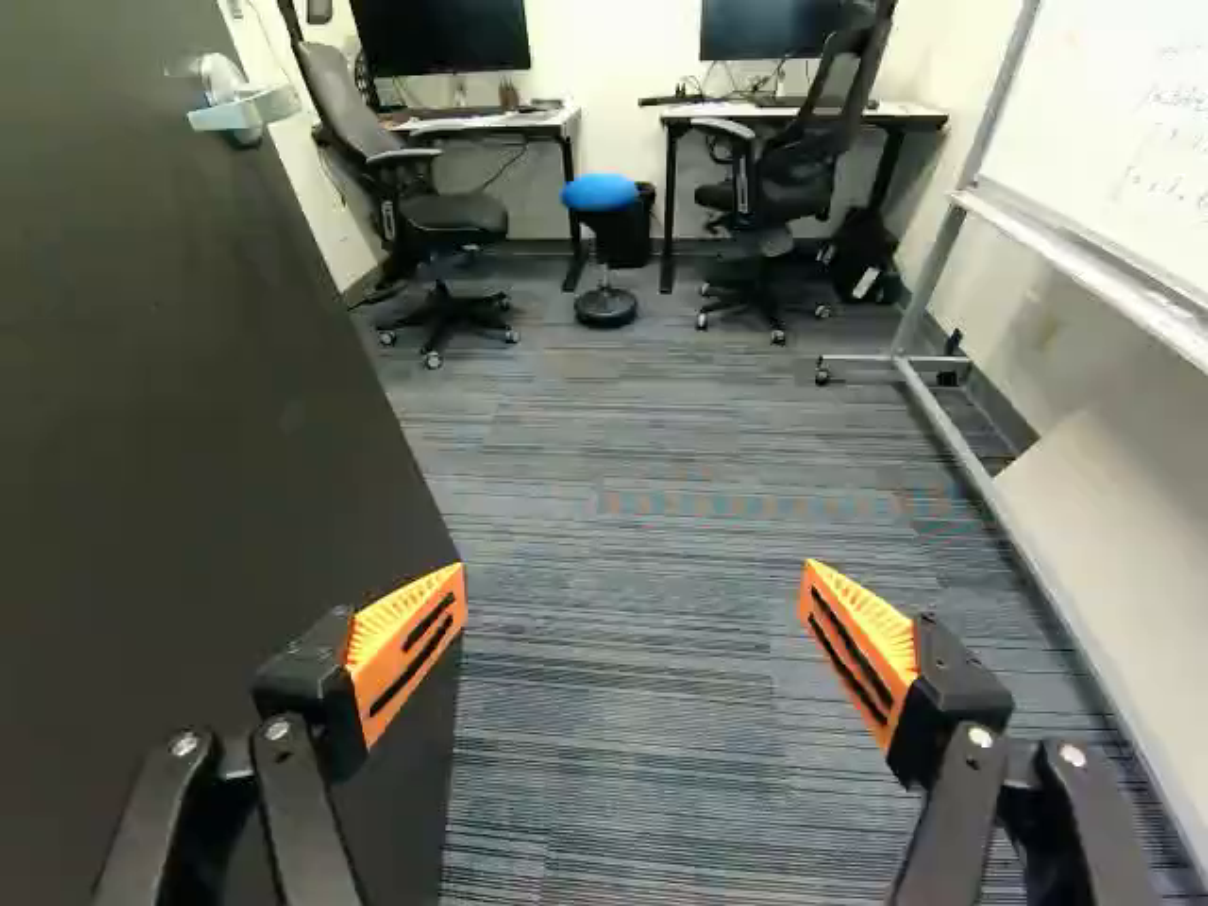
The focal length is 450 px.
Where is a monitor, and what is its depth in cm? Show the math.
Pixel: (408, 36)
Opposite edges: (361, 38), (527, 38)
Apparent size = 527 - 361 = 166 px
Real size ≈ 81.1 cm
Distance from the camera = focal length · real size / apparent size = 450 · 81.1 / 166 = 219.8 cm
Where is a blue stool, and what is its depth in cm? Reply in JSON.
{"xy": [601, 199], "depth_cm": 178.8}
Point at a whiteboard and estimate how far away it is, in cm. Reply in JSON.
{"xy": [1101, 136], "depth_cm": 88.2}
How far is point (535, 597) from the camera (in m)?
1.156
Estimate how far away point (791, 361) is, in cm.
194.3
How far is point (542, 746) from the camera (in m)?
0.910
